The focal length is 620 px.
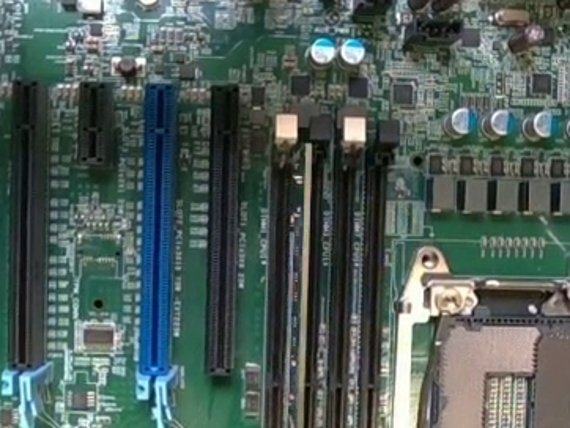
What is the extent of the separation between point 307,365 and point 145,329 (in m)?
0.05

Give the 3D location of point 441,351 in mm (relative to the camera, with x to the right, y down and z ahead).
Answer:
(51, 45, 205)

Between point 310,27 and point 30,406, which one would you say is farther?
point 310,27

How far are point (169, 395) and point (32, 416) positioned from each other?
0.04 metres

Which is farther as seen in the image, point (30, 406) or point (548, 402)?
point (548, 402)

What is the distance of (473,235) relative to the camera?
20.8cm

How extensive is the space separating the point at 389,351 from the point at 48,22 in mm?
154

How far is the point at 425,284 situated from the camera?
0.20 meters

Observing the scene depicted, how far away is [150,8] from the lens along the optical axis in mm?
199

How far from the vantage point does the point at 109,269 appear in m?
0.20

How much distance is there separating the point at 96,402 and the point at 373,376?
90 mm

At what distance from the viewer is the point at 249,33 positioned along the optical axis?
0.20 m

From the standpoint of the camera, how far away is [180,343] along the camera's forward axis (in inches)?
7.83

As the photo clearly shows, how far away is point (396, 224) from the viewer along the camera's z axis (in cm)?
20.6

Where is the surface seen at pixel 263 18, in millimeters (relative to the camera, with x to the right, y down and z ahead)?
(-7, -63, 202)

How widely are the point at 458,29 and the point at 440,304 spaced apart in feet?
0.28

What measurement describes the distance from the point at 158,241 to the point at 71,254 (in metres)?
0.03

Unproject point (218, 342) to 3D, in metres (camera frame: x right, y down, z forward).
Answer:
(-0.021, 0.041, 0.195)

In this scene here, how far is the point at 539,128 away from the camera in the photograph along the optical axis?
20.2 centimetres

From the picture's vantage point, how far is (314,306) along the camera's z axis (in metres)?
0.20
